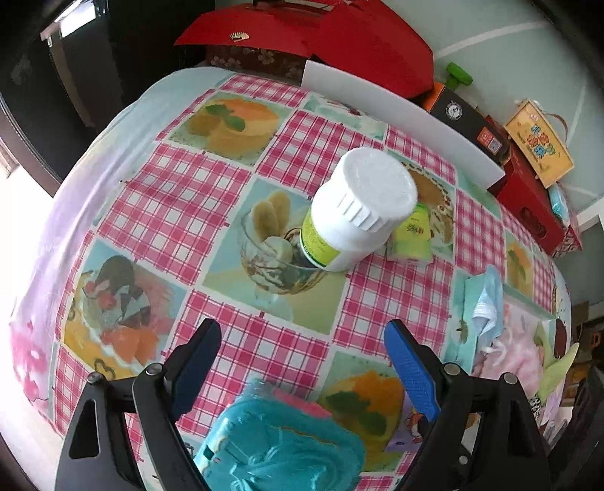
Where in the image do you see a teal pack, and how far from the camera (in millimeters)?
(287, 446), 81 millimeters

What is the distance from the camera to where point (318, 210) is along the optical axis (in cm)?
14.7

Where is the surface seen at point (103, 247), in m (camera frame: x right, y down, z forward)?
(-0.190, -0.012, 0.163)

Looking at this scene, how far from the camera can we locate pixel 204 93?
24.5cm

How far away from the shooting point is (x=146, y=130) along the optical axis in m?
0.211

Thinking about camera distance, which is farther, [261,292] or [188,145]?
[188,145]

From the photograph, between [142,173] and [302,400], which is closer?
[302,400]

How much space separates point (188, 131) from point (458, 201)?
0.365 m

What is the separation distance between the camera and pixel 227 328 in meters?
0.174

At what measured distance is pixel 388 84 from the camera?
0.271m

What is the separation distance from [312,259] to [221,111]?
8.81 inches

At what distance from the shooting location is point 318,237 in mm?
157

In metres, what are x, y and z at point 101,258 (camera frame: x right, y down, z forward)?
(-0.189, -0.002, 0.160)

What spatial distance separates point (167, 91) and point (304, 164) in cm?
25.9

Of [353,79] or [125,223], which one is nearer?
[125,223]

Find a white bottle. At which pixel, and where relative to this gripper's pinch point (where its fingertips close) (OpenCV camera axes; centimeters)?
(359, 212), offset (3.0, -5.9, -1.5)

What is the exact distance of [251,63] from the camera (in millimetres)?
390

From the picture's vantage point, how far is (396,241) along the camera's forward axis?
204 mm

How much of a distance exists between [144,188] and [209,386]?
0.652ft
